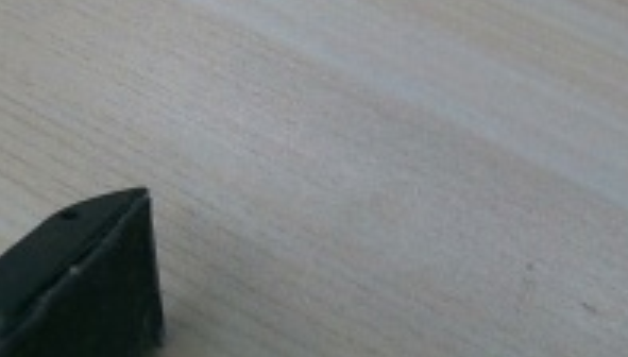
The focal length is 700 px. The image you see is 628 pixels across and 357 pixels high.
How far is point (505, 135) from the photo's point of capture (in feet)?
0.376

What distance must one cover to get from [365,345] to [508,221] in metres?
0.030

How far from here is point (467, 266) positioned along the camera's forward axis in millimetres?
105

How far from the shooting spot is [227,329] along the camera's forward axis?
0.104m

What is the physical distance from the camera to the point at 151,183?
117 millimetres

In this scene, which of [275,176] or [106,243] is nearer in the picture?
[106,243]

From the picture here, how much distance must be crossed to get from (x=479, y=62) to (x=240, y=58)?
0.141 feet

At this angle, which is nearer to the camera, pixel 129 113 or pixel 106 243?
pixel 106 243

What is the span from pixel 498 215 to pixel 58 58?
8.3cm

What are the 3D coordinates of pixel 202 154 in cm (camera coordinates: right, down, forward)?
(-1.8, -0.4, 11.8)

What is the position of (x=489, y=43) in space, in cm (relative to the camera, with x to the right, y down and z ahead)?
(3.2, -2.5, 12.4)

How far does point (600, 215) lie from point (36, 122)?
0.096 m

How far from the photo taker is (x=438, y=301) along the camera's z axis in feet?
0.338

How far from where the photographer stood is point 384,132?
117 millimetres

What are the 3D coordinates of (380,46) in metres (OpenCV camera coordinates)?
(0.012, -0.024, 0.126)

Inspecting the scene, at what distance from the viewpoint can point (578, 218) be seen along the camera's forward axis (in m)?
0.107

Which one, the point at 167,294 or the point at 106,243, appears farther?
the point at 167,294

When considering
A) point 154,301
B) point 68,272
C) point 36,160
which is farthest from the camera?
point 36,160

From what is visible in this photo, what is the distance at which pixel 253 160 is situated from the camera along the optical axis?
11.7 centimetres

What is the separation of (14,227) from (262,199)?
0.039 metres

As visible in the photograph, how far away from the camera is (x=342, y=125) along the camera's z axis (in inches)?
4.66

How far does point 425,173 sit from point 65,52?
0.069 meters

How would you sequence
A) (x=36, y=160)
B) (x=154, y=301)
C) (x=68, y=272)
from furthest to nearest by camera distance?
1. (x=36, y=160)
2. (x=154, y=301)
3. (x=68, y=272)
